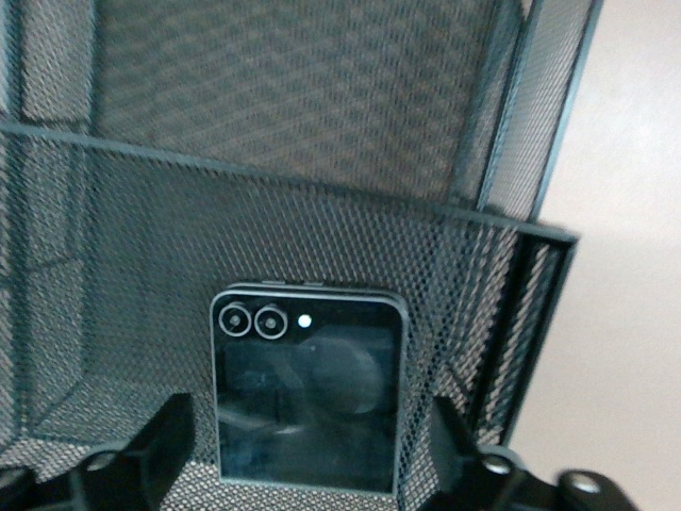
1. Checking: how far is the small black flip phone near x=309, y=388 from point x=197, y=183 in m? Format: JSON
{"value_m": 0.170}
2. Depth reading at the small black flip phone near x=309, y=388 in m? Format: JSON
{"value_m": 0.160}
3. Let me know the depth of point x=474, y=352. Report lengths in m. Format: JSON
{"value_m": 0.182}
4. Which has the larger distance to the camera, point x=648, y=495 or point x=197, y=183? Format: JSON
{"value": "point x=648, y=495"}
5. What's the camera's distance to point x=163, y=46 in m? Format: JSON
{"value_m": 0.252}
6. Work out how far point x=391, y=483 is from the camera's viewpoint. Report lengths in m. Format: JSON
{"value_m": 0.169}
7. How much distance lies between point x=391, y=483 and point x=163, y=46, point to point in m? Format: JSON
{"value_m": 0.273}
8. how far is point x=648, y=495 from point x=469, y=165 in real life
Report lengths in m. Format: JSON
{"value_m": 0.328}
